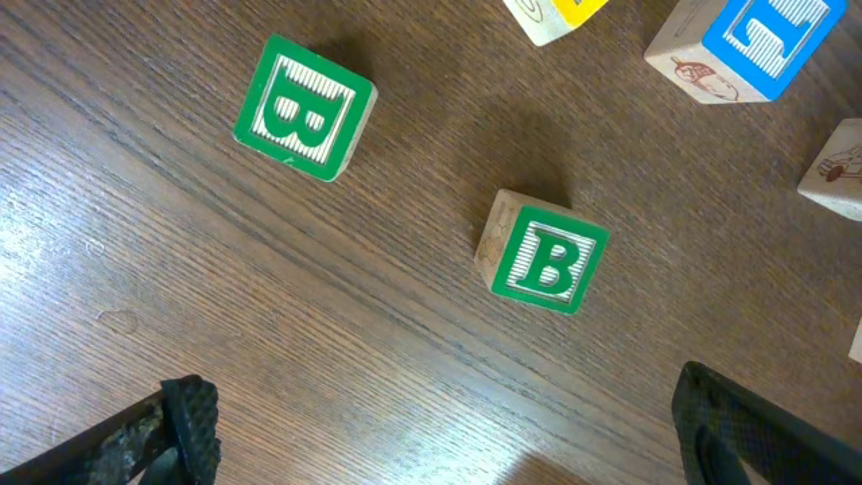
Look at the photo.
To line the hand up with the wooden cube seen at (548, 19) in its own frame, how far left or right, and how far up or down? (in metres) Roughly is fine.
0.03 metres to the right, 0.07 metres up
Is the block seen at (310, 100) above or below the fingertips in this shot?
above
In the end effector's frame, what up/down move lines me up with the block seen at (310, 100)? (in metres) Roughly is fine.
0.06 metres up
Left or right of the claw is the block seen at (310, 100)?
left
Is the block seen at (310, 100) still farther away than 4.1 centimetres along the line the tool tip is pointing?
yep
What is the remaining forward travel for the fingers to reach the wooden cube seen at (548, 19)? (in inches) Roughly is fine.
roughly 3 inches
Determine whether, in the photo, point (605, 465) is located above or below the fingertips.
below
